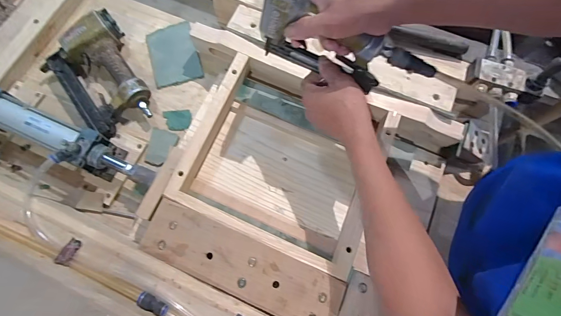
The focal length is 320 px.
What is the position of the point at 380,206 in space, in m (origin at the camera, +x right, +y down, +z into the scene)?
(0.114, 0.055, 0.378)

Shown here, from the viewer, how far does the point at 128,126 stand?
557 mm

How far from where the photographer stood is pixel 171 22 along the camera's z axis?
2.060 feet

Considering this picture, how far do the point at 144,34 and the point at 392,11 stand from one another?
47.7 centimetres

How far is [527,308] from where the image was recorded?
0.766ft

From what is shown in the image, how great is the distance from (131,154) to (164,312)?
0.27 meters

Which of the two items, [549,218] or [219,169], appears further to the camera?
[219,169]

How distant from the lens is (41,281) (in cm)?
34.4

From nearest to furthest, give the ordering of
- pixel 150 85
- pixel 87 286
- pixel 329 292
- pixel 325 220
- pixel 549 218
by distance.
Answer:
pixel 549 218, pixel 87 286, pixel 329 292, pixel 325 220, pixel 150 85

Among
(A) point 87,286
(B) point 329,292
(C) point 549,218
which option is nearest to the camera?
(C) point 549,218

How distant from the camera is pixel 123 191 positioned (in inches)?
20.71

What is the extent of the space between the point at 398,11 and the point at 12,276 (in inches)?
21.04

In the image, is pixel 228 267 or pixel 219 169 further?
pixel 219 169

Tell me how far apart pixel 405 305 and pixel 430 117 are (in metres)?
0.31

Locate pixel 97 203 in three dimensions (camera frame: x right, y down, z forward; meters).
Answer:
(-0.304, 0.076, 0.509)

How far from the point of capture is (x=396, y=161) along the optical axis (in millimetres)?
544

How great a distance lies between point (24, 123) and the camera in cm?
47.4

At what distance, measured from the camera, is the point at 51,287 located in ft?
1.12

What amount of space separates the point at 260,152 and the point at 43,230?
33.5 centimetres

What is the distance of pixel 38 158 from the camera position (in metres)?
0.53

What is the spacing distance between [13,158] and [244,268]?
0.45 meters

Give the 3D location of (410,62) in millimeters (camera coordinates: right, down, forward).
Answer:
(173, -128, 435)

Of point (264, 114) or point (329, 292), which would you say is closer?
point (329, 292)
